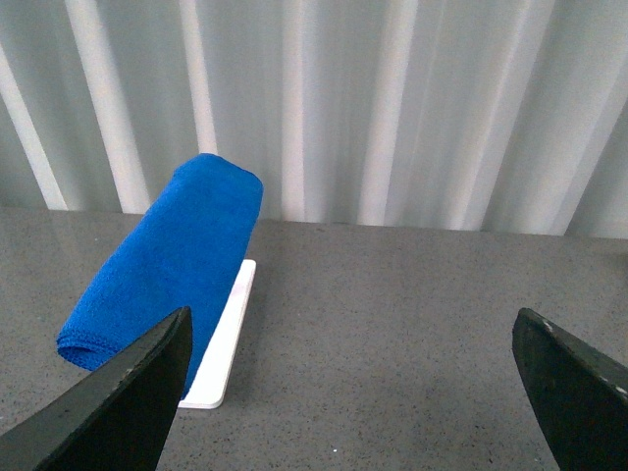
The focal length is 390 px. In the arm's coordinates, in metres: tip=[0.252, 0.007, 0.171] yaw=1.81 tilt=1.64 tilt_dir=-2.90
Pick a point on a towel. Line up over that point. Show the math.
Towel: at (168, 261)
Going straight down, the gripper lands: below the picture
Gap right in the picture ≈ -0.133 m
Gap up in the picture ≈ 0.217 m
Picture right, in the arm's axes = (cos(yaw), sin(yaw)) = (cos(1.81), sin(1.81)) = (-0.237, 0.972)
Picture up, in the arm's axes = (-sin(yaw), cos(yaw)) = (-0.972, -0.237)
Move = gap right × picture right + gap up × picture up = -0.133 × (-0.237, 0.972) + 0.217 × (-0.972, -0.237) = (-0.179, -0.181) m
Goal = tip + move = (0.252, 0.007) + (-0.179, -0.181) = (0.073, -0.174) m
Length of the move = √((-0.179)² + (-0.181)²) = 0.255 m
Lined up to begin with (within 0.02 m)? 0.255 ≥ 0.02, so no
